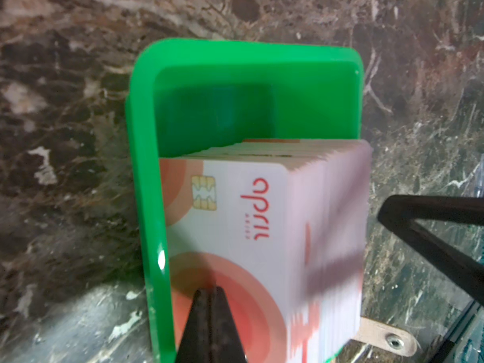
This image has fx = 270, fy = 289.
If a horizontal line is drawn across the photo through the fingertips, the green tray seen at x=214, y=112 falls above it.
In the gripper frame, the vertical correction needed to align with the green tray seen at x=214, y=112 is 2 inches up.
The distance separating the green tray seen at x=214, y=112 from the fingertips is 3 inches.
